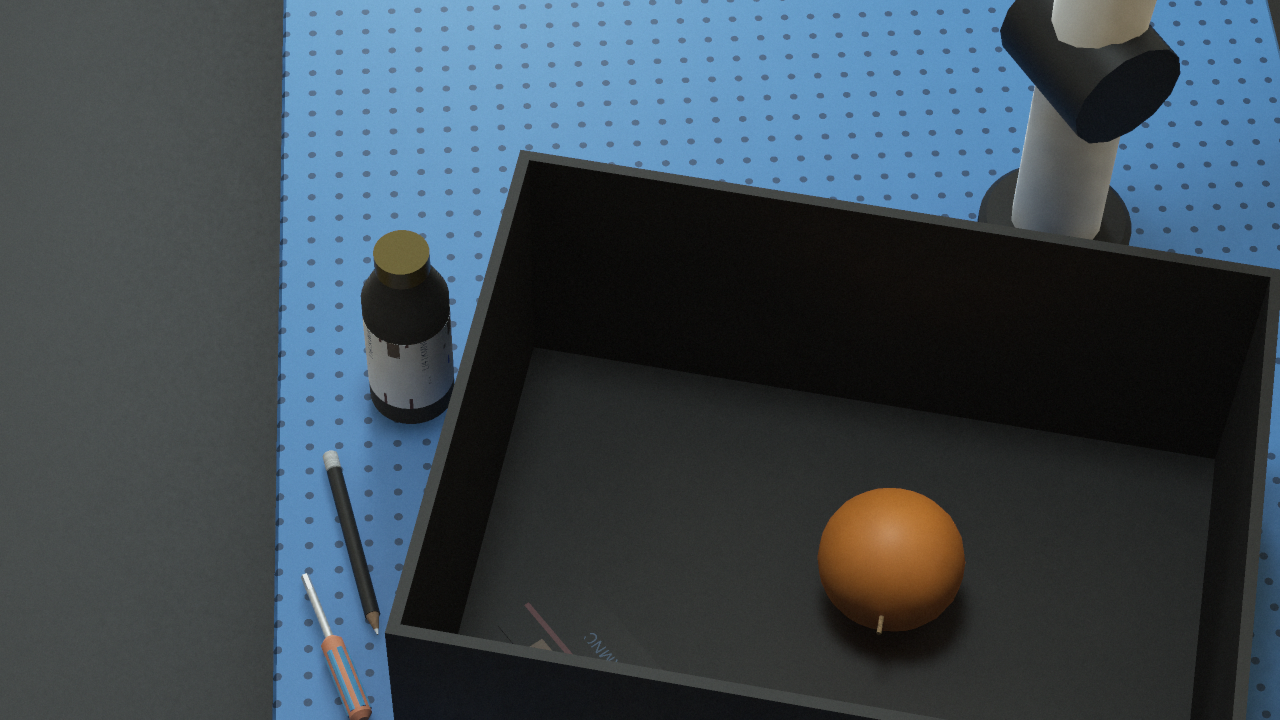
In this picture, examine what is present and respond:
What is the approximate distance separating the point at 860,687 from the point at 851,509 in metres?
0.096

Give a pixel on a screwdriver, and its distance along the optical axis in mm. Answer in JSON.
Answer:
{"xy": [340, 663], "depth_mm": 1571}

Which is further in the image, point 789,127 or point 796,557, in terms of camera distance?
point 789,127

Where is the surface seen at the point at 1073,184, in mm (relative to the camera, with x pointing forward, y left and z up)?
(1660, -241, 97)

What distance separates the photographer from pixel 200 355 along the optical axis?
98.82 inches

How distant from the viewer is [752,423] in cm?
167.6

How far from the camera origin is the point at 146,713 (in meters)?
2.310

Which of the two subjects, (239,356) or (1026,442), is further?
(239,356)

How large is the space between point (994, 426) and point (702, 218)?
22.2cm

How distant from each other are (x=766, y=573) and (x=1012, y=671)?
0.466 ft

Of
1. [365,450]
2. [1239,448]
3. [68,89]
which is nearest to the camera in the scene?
[1239,448]

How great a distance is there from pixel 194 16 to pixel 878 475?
1262 mm

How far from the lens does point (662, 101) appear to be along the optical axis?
1.817m

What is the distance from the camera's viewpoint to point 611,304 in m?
1.657

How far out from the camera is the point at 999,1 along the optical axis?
1869mm

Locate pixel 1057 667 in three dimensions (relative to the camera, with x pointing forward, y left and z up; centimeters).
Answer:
(158.6, -22.2, -16.3)

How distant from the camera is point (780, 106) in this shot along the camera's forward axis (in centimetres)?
181.6

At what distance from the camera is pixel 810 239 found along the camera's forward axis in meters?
1.578
